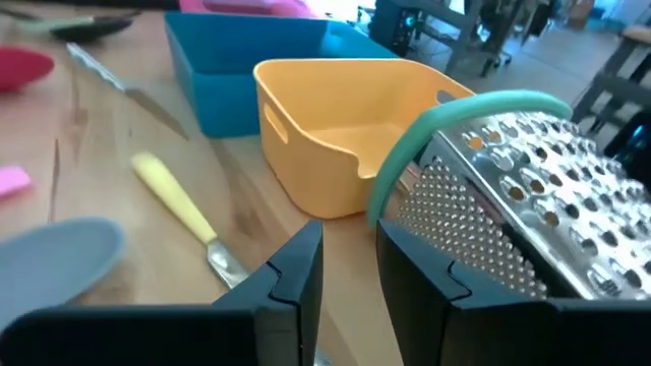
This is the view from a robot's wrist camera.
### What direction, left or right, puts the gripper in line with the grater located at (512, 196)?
right

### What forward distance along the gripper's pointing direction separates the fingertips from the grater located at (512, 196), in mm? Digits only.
51

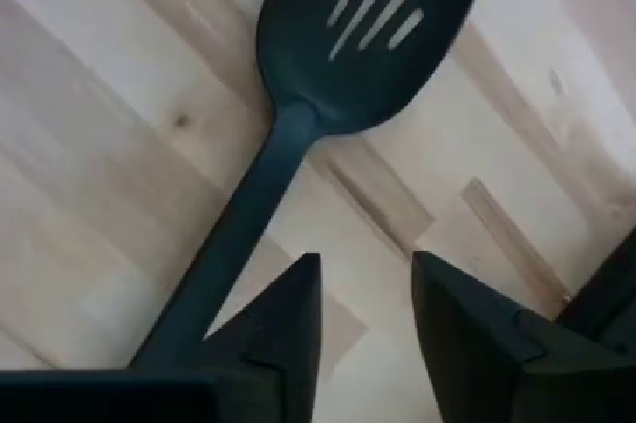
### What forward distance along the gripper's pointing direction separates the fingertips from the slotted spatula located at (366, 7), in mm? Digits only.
85

